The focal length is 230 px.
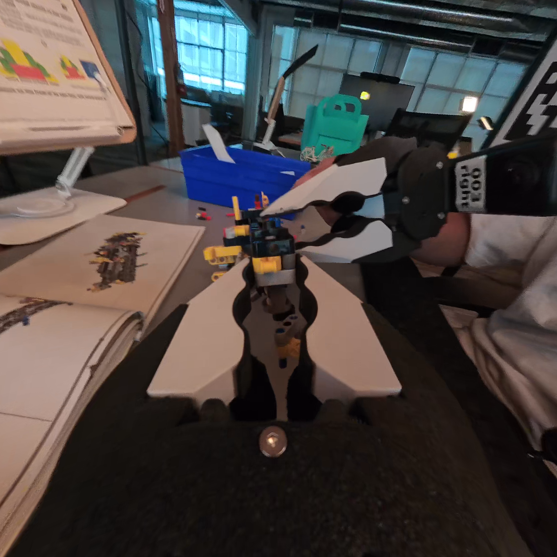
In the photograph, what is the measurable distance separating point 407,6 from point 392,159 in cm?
640.7

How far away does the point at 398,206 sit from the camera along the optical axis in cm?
18.8

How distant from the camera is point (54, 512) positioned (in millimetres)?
43

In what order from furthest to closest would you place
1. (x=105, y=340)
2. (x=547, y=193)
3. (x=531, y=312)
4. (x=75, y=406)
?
(x=531, y=312)
(x=105, y=340)
(x=75, y=406)
(x=547, y=193)

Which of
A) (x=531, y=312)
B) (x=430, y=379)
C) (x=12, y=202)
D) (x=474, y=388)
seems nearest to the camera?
(x=430, y=379)

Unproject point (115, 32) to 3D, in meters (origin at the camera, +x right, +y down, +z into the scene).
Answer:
(-2.732, -4.125, 3.912)

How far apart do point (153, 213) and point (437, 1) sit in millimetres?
6415

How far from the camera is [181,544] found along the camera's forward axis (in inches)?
1.48

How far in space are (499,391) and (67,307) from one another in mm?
477

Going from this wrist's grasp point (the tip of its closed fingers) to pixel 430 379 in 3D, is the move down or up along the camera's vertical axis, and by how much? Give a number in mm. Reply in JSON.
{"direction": "down", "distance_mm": 43}

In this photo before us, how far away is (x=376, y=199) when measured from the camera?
0.658 feet

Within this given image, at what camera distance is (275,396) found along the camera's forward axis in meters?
0.208

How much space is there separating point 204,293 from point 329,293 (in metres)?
0.053

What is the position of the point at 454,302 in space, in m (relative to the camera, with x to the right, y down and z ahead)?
(0.318, 0.043, 0.421)

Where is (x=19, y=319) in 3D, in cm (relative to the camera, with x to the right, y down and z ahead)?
(-20.8, 3.3, 18.8)

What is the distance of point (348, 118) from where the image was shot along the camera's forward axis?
1.208 m

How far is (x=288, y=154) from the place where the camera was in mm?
1487

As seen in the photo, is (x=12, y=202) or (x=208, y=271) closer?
(x=208, y=271)

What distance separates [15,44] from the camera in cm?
29.8

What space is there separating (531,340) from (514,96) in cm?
68.2

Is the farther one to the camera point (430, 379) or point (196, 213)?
point (196, 213)

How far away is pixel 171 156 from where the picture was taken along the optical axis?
157.12 inches

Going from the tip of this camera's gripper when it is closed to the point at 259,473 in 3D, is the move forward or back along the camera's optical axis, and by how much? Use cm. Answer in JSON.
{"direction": "back", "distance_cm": 10.8}

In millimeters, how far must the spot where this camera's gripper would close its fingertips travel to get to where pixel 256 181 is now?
414

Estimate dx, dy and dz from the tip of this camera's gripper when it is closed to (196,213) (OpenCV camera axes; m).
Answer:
(-0.180, -0.128, 0.357)

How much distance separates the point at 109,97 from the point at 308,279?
21.32 inches

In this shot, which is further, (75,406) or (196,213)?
(196,213)
